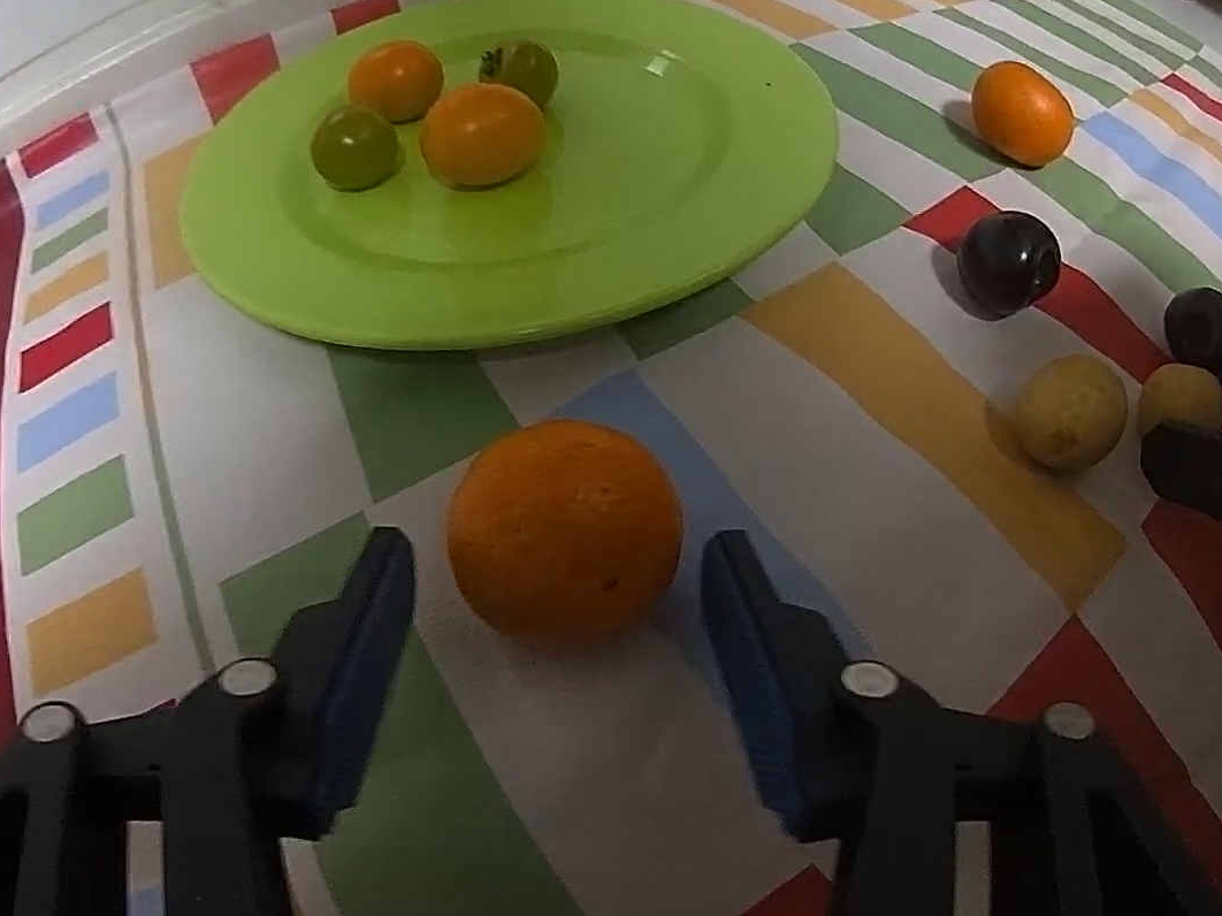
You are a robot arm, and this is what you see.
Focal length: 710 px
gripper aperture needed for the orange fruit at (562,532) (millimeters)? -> 38 mm
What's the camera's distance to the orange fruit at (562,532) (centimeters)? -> 10.4 cm
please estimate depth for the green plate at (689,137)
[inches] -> 8.7 in
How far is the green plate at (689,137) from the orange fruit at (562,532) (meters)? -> 0.159 m
